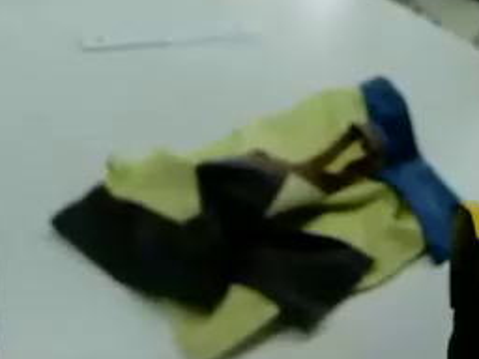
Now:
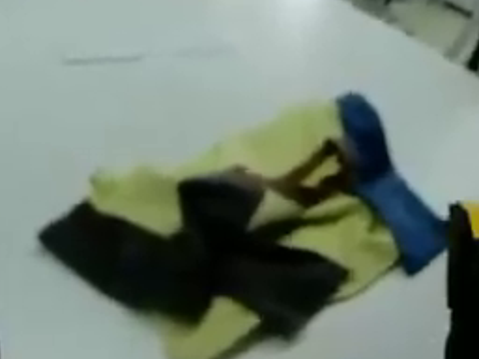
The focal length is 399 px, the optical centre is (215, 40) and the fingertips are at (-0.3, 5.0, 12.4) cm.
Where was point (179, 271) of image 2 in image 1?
[194, 258]
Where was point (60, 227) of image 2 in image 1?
[74, 211]
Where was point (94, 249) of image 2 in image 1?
[107, 234]
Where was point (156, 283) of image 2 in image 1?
[169, 271]
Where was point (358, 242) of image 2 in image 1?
[383, 229]
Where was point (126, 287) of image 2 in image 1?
[138, 274]
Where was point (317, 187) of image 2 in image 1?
[340, 173]
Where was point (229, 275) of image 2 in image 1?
[246, 263]
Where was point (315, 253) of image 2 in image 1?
[338, 240]
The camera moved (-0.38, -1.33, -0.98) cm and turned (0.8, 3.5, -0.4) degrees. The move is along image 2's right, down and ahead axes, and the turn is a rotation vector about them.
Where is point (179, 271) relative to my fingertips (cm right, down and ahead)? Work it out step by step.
In image 1: (194, 258)
Lens distortion: too large to triangulate
Depth by eye ≈ 23.9 cm
Right of the camera ≈ -2.5 cm
Down from the camera ≈ 15.8 cm
From the fingertips = (right, down, depth) − fingertips = (-2.5, 15.8, 23.9) − (-0.3, 5.0, 12.4) = (-2.2, 10.8, 11.5) cm
Would the fingertips close on that exact spot? no
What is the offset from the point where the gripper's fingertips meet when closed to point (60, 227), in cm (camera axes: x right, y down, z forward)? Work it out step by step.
In image 1: (74, 211)
Lens distortion: too large to triangulate
Depth by eye ≈ 26.6 cm
Right of the camera ≈ -11.9 cm
Down from the camera ≈ 14.4 cm
From the fingertips = (right, down, depth) − fingertips = (-11.9, 14.4, 26.6) − (-0.3, 5.0, 12.4) = (-11.6, 9.4, 14.2) cm
Would the fingertips close on that exact spot? no
